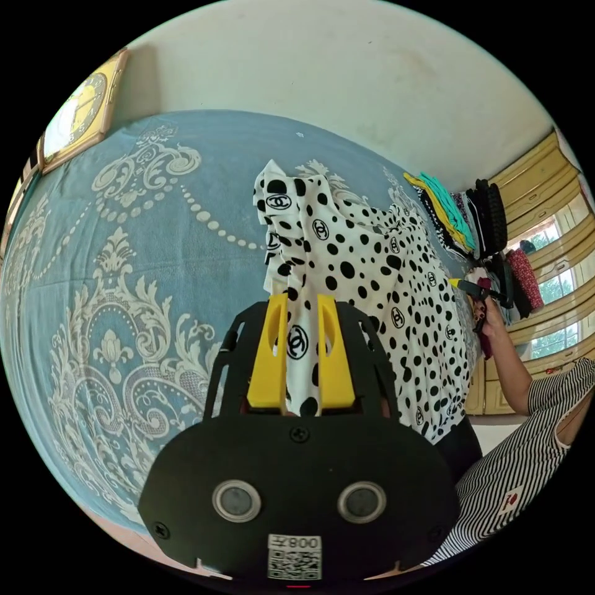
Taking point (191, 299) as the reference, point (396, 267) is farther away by 17.5 centimeters.
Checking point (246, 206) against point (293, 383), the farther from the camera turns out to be point (246, 206).
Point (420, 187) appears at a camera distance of 68.5 centimeters.
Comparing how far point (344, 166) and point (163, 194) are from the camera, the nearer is point (163, 194).
